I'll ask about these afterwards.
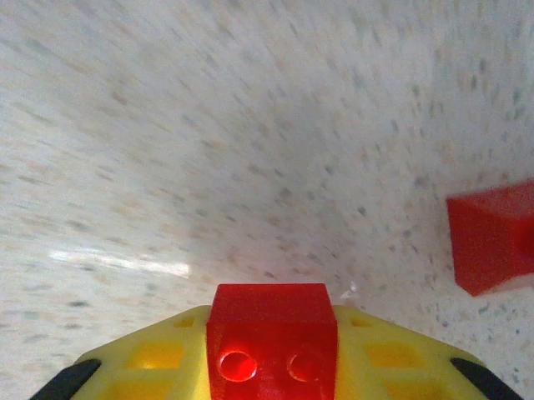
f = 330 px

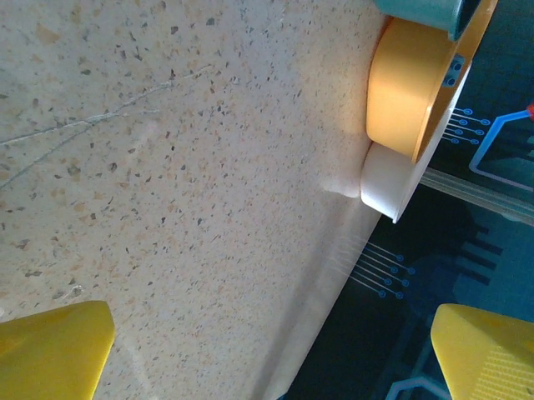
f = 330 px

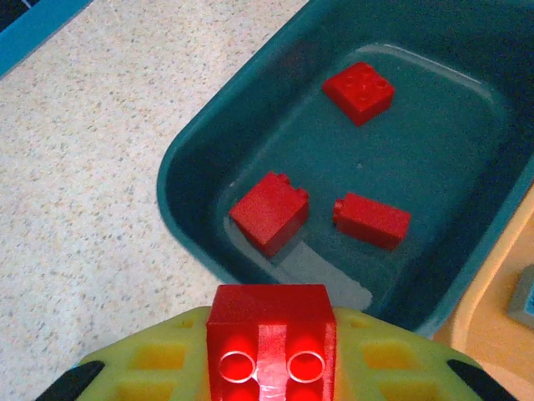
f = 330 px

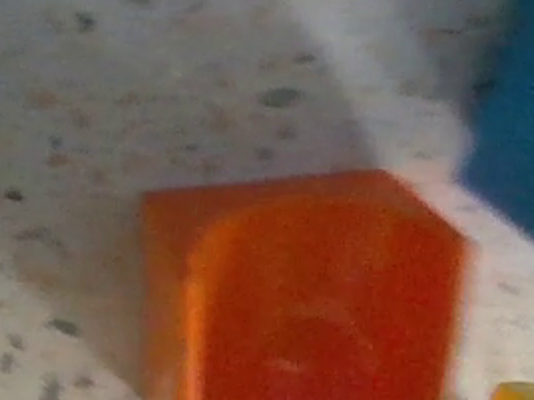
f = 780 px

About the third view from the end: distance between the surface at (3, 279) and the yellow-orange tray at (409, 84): 30 cm
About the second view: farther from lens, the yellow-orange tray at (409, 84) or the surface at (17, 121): the yellow-orange tray at (409, 84)
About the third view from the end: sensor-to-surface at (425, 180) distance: 94 cm
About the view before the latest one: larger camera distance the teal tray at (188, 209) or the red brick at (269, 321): the teal tray
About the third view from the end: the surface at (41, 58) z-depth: 8 cm
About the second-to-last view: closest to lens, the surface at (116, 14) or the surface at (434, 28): the surface at (434, 28)
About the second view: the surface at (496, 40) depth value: 53 cm
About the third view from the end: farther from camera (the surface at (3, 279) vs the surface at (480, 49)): the surface at (480, 49)
